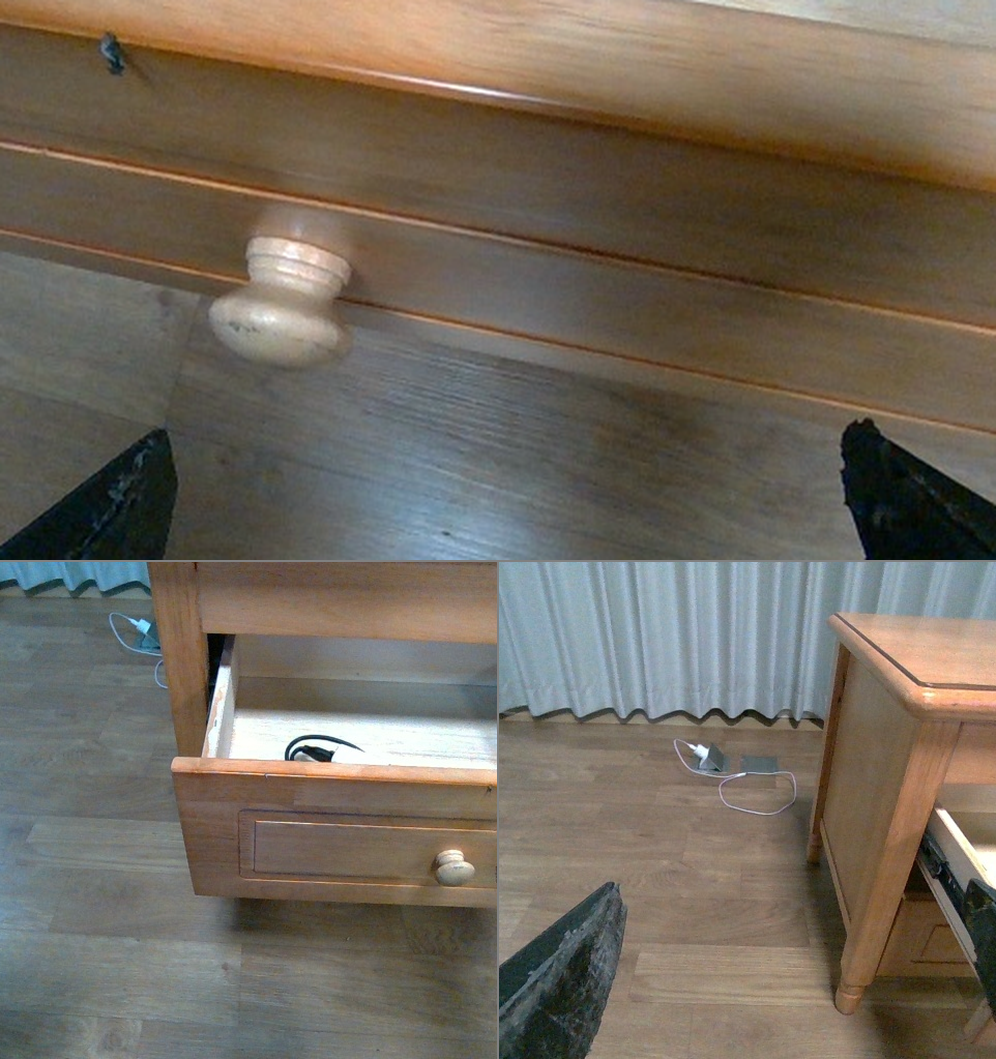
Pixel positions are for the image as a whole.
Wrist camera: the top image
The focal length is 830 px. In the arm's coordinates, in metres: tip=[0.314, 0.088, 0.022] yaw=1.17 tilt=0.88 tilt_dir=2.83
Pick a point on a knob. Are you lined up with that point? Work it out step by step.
Knob: pixel (279, 305)
Spot straight below the gripper: (505, 544)
Offset right in the picture ≈ -0.034 m
Offset up in the picture ≈ 0.027 m
Picture right, in the arm's axes = (cos(yaw), sin(yaw)) = (cos(1.17), sin(1.17)) = (0.390, 0.921)
Picture up, in the arm's axes = (-sin(yaw), cos(yaw)) = (-0.921, 0.390)
Move = offset right × picture right + offset up × picture up = -0.034 × (0.390, 0.921) + 0.027 × (-0.921, 0.390) = (-0.038, -0.021) m
New position = tip + move = (0.314, 0.088) + (-0.038, -0.021) = (0.276, 0.067) m
Distance to move = √((-0.038)² + (-0.021)²) = 0.043 m
Lined up (within 0.02 m)? 0.043 ≥ 0.02, so no
